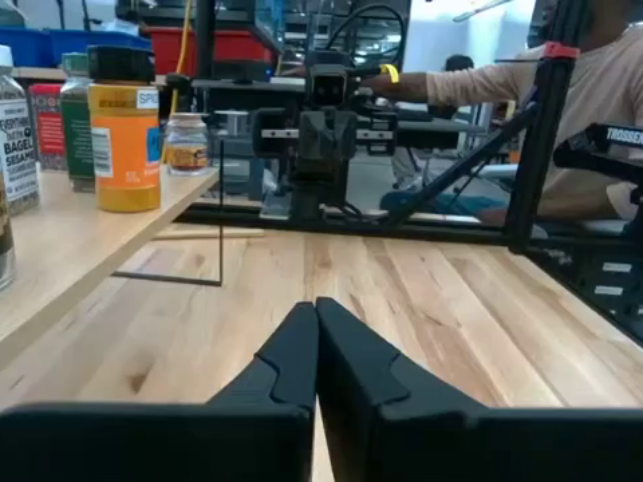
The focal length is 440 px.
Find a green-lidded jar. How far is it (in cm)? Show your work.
Pixel: (74, 91)
Endpoints: (73, 52), (79, 190)
Span in pixels = sqrt((79 - 73)^2 + (190 - 52)^2) = 138 px
Real span: about 10.8 cm
Distance = focal length * real span / span in pixels = 440 * 10.8 / 138 = 34.4 cm
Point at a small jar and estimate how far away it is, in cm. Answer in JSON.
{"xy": [14, 131], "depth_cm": 28.7}
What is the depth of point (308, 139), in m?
0.56
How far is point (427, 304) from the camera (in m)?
0.51
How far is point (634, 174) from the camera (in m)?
0.72
